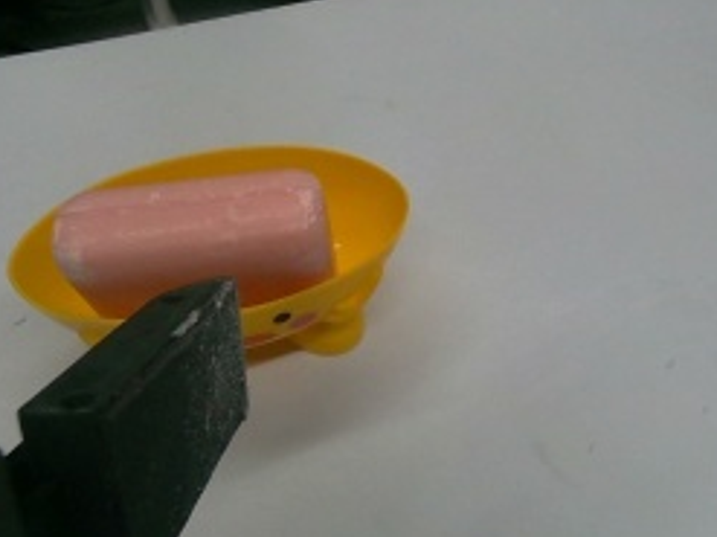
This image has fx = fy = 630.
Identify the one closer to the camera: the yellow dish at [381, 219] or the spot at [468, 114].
The yellow dish at [381, 219] is closer to the camera.
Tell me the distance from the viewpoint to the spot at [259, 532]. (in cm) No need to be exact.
21 cm, roughly.
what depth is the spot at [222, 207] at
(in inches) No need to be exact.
Roughly 7 in from the viewpoint.
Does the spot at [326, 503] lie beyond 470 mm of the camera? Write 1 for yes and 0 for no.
0
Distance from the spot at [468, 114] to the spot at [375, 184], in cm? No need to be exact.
14 cm
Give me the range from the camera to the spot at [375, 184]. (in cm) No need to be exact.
Maybe 24 cm.
